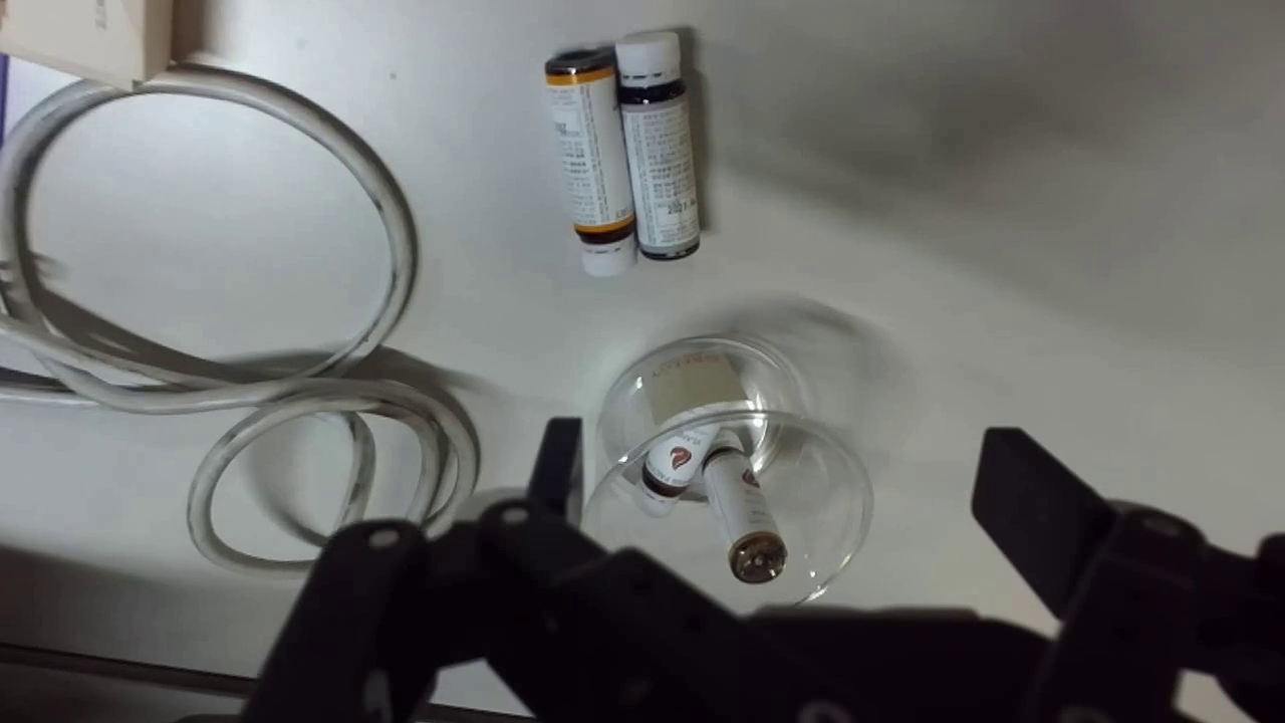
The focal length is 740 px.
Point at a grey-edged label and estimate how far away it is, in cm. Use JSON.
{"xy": [659, 166], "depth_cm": 26.4}
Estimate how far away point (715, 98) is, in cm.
27.5
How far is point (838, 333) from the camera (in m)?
0.339
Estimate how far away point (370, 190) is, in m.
0.270
